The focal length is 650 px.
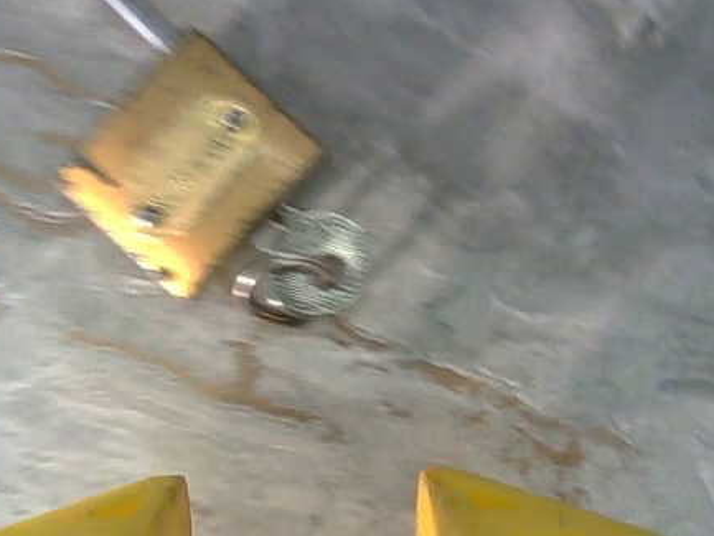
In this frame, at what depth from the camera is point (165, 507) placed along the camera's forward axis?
79 mm

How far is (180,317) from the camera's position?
102 mm

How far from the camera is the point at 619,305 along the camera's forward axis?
0.329 ft

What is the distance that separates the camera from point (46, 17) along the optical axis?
0.096 m

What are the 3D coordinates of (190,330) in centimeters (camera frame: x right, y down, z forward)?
(-2.7, 1.0, 10.2)

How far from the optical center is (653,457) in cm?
10.3

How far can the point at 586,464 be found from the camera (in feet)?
0.341

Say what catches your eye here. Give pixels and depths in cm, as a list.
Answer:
- marble tabletop (592, 111): 9.6 cm

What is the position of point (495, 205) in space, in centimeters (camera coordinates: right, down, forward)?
(2.0, -0.9, 9.9)

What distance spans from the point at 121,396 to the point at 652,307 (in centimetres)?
8.5

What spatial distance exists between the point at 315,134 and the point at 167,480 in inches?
2.14

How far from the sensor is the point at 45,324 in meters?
0.103

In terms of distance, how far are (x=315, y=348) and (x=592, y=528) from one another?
0.046 metres

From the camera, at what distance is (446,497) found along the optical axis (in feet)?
0.270

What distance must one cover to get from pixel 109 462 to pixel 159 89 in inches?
2.46
